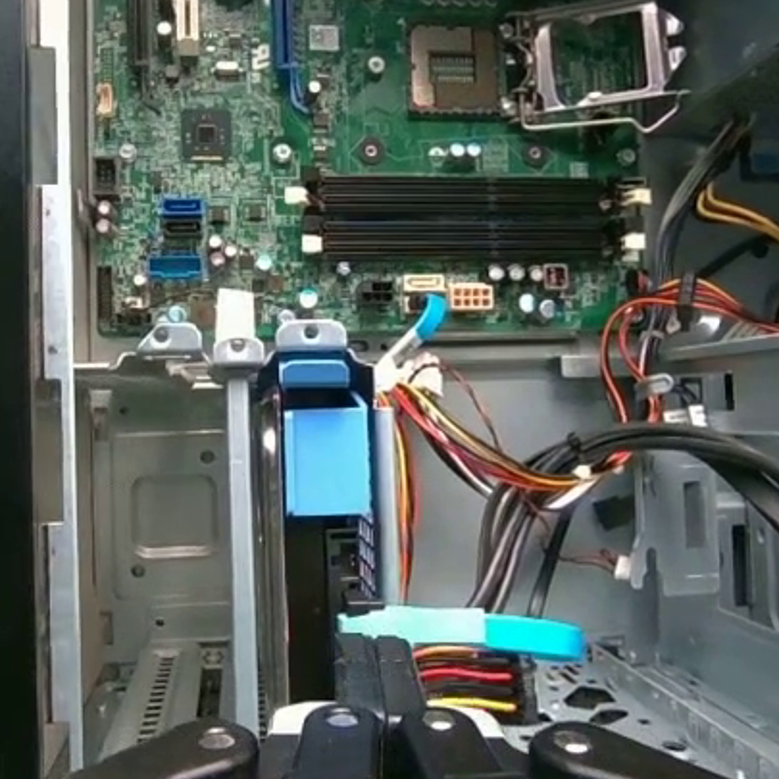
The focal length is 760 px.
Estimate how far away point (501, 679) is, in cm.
20.2
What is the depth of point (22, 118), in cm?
16.8
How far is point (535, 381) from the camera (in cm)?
35.6
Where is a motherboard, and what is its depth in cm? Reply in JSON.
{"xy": [316, 143], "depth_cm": 33.8}
